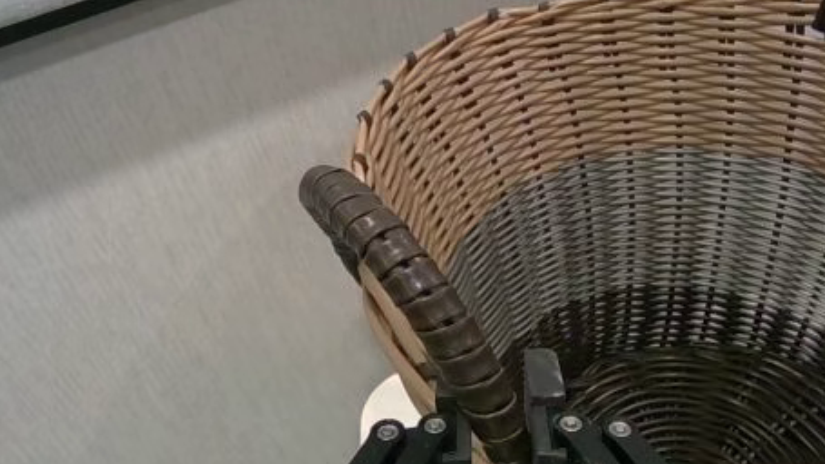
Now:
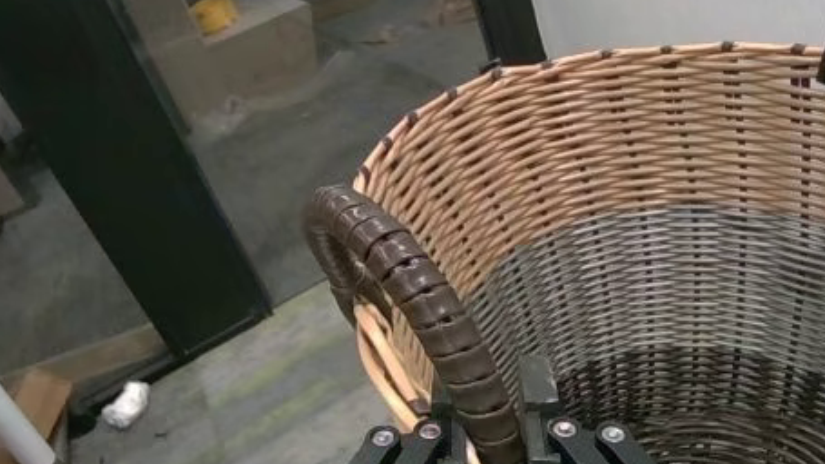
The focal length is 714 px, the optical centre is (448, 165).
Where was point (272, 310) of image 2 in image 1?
hidden
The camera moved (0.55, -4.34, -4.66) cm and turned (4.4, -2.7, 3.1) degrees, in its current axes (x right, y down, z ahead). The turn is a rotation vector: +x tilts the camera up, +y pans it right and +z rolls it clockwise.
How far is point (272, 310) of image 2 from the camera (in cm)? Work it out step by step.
Same point in image 1: hidden, so can't triangulate
Depth ≈ 205.4 cm
